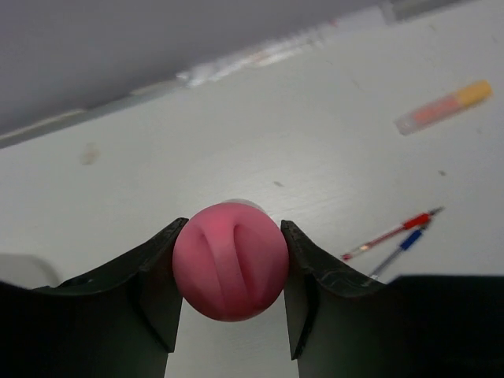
Measure the width of the pink cap at 230,252 from the image.
1. 42 mm
2. 196 mm
3. 90 mm
Answer:
1
The pink cap at 230,252 or the red pen at 422,218: which one is nearer the camera?
1. the pink cap
2. the red pen
Answer:
1
